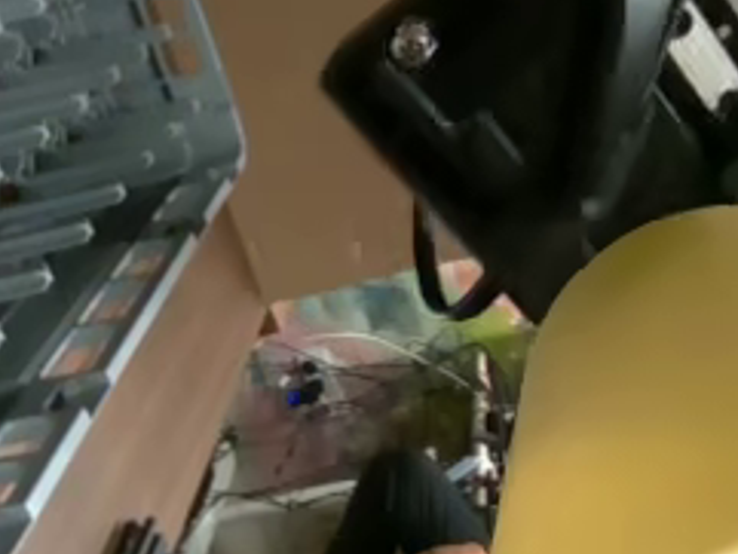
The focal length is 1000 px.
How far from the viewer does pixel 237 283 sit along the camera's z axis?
97.7 cm

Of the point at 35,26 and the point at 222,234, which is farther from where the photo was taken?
the point at 222,234

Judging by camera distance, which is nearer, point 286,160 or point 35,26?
point 35,26

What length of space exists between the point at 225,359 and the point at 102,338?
1.287 ft

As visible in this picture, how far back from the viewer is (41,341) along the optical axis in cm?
51.8

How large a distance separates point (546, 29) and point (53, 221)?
50.7 cm

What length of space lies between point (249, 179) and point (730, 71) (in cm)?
80.4

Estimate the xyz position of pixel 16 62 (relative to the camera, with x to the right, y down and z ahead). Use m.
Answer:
(-0.212, -0.130, 0.633)

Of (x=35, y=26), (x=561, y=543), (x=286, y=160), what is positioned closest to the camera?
(x=561, y=543)

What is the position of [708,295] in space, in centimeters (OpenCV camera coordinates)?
(3.6, 0.2, 10.3)

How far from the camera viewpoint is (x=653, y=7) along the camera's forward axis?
0.134 metres

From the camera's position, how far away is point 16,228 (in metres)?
0.590

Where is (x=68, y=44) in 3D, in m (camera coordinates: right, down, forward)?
(-0.195, -0.153, 0.681)

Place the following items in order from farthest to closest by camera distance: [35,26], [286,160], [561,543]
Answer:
1. [286,160]
2. [35,26]
3. [561,543]

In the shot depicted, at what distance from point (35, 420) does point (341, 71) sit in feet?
1.094

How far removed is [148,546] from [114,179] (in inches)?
9.51

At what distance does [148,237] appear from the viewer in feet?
2.025

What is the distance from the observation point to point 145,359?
2.487 feet

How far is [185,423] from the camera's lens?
0.800m

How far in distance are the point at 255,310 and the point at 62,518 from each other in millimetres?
421

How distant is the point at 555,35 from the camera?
152 millimetres

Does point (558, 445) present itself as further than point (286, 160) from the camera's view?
No

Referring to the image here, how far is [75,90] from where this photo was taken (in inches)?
24.86
